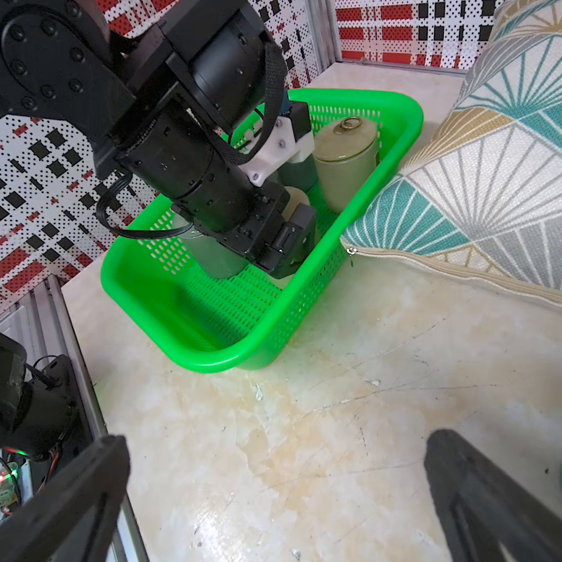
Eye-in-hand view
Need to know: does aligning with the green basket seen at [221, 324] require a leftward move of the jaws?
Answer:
yes
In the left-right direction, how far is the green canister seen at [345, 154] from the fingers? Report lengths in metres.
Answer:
Should be 0.081 metres to the right.
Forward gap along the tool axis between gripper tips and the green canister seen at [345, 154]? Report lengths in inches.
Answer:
The green canister seen at [345, 154] is 12.6 inches ahead.
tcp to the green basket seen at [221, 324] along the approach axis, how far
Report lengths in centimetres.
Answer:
It's 27.0 centimetres.
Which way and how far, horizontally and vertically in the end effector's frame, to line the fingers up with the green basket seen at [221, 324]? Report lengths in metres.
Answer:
To center the green basket seen at [221, 324] on the tool axis, the gripper moves 0.065 metres to the left and 0.142 metres down.
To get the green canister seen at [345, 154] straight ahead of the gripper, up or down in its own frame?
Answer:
For pointing at the green canister seen at [345, 154], the required vertical shift in the gripper's own frame is up.
